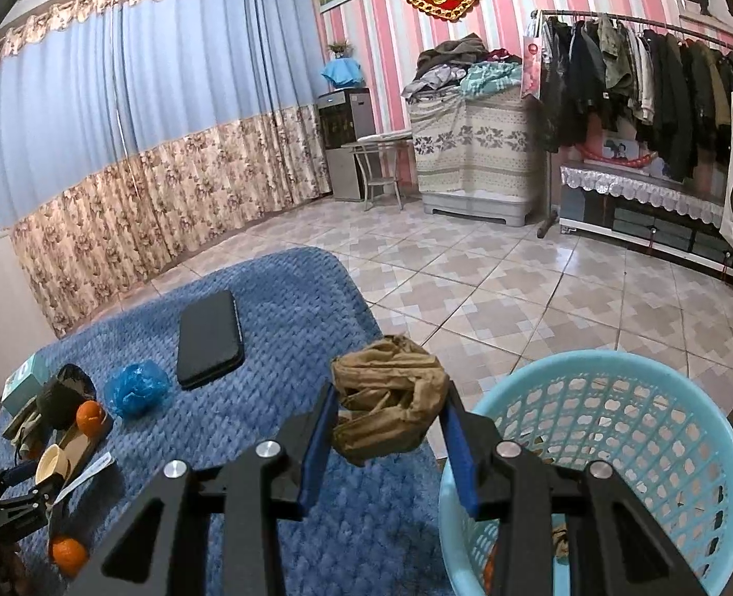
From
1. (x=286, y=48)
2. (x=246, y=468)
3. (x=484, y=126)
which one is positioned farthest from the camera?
(x=286, y=48)

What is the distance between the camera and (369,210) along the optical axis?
244.8 centimetres

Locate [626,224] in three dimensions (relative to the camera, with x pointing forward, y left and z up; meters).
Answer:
(1.302, -1.425, 0.422)

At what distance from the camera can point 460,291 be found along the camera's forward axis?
126.9 centimetres

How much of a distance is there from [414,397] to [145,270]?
2.61 m

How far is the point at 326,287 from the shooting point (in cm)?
40.5

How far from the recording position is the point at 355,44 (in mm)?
2247

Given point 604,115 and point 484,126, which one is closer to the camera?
point 604,115

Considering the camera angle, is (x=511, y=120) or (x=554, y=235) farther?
(x=554, y=235)

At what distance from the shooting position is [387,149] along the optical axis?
7.890 feet

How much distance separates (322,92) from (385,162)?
40.28 inches

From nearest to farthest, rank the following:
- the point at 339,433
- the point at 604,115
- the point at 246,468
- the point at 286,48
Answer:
the point at 246,468 → the point at 339,433 → the point at 604,115 → the point at 286,48

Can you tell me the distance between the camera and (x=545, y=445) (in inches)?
10.42

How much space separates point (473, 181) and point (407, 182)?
2.641ft

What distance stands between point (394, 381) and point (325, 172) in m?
3.14

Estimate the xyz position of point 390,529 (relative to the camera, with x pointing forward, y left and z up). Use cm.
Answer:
(15.1, -1.2, -13.5)

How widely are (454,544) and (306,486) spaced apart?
0.12 m

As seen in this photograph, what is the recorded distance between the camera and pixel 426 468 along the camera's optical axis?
0.663 feet

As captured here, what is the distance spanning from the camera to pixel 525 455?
0.219 ft

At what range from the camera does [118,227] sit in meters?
1.79

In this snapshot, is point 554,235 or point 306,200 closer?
point 554,235

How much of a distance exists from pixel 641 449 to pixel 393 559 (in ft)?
0.88

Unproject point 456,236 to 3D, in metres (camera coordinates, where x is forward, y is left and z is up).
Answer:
(1.761, -0.512, 0.352)
